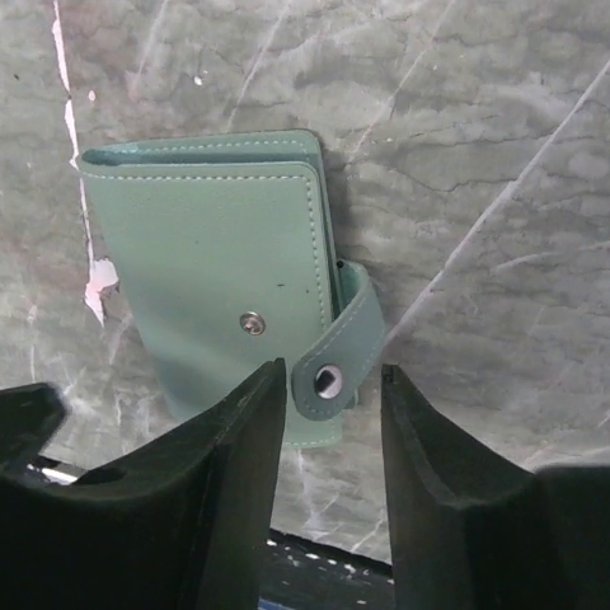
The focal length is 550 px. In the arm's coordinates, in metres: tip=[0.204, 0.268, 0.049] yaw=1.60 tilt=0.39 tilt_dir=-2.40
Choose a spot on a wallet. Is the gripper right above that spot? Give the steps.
Wallet: pixel (242, 292)
Spot straight below the gripper: (338, 355)
Error right in the image: about -0.036 m
Error up in the image: about 0.005 m
Image right, in the arm's axes = (cos(yaw), sin(yaw)) = (cos(1.60), sin(1.60)) = (-0.029, 1.000)
Image up, in the arm's axes = (-sin(yaw), cos(yaw)) = (-1.000, -0.029)
Move = error right * image right + error up * image up = -0.036 * (-0.029, 1.000) + 0.005 * (-1.000, -0.029) = (-0.004, -0.036) m
Goal = tip + move = (0.204, 0.268) + (-0.004, -0.036) = (0.200, 0.232) m
Length of the move = sqrt((-0.004)^2 + (-0.036)^2) = 0.036 m
Lined up (within 0.02 m)? 0.036 >= 0.02, so no
